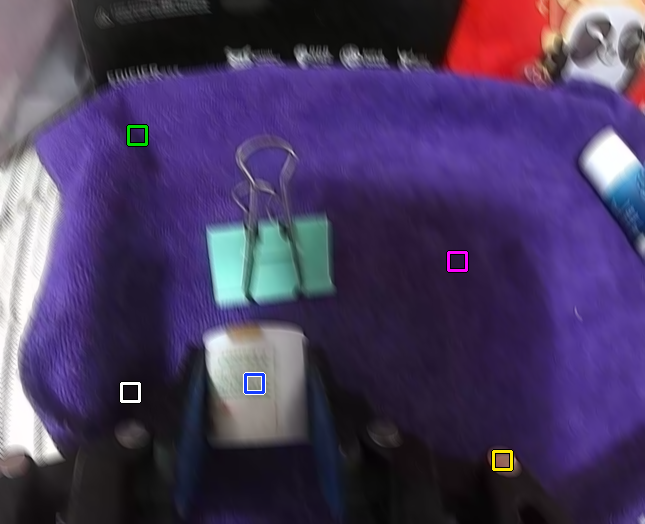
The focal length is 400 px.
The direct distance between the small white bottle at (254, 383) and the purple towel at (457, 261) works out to ten centimetres.
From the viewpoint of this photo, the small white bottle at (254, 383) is ten centimetres away.
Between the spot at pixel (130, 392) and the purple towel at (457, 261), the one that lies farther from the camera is the purple towel at (457, 261).
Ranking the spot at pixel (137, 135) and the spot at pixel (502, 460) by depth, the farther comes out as the spot at pixel (137, 135).
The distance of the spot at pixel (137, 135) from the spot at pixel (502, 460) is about sixteen centimetres.
